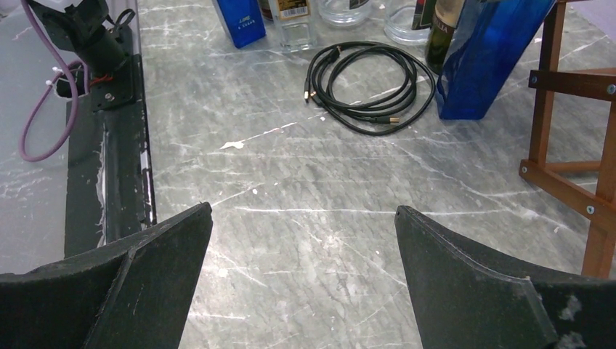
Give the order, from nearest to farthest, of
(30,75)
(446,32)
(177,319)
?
(177,319), (446,32), (30,75)

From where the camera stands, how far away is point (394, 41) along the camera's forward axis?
0.51m

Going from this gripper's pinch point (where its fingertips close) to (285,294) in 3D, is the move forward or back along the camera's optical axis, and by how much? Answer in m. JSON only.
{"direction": "forward", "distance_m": 0.202}

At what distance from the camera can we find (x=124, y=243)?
96 mm

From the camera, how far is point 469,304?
0.08m

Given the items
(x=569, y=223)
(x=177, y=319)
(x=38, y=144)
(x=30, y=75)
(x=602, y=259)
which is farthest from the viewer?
(x=30, y=75)

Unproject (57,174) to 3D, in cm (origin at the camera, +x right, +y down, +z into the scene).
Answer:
(-37.6, 0.3, 45.7)

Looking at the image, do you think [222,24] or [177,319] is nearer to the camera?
[177,319]

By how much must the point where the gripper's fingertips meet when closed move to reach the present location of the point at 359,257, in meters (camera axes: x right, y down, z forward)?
(0.059, 0.077, 0.212)

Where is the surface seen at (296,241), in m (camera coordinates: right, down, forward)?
(-0.021, 0.081, 0.378)

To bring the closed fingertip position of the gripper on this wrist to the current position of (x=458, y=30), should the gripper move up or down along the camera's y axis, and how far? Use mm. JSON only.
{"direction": "up", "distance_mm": 178}

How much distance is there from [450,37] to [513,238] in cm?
26.1

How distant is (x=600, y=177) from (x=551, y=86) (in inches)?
4.09

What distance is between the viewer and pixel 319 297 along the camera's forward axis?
347 millimetres

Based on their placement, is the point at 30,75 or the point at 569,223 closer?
the point at 569,223

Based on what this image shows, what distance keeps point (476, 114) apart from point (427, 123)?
6.4 centimetres

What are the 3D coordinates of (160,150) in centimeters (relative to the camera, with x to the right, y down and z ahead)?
(-22.6, -3.4, 46.2)

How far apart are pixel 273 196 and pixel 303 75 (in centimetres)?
20.9

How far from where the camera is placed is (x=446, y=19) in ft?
1.29

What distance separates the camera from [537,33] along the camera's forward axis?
1.607 ft

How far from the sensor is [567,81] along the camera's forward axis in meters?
0.30

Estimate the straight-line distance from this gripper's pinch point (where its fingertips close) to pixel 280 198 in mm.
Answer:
259

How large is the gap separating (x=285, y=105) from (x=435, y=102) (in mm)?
218

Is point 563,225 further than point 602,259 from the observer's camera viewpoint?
Yes

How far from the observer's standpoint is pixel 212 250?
1.258 ft

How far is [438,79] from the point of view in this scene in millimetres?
428

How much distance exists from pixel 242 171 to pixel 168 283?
32.8 cm
